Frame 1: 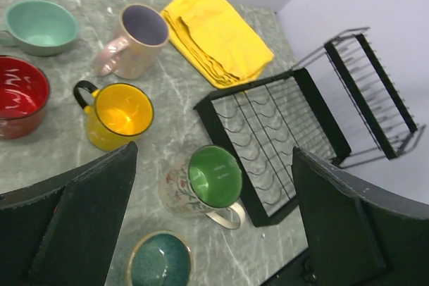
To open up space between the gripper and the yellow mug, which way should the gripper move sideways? right
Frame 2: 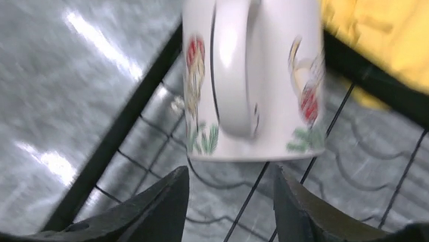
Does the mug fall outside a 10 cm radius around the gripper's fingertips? no
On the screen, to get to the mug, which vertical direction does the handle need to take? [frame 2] up
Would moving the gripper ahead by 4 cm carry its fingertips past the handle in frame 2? yes
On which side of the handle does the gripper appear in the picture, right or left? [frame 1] right
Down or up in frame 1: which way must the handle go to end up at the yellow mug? down
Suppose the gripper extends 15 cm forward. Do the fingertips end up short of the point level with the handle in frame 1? yes
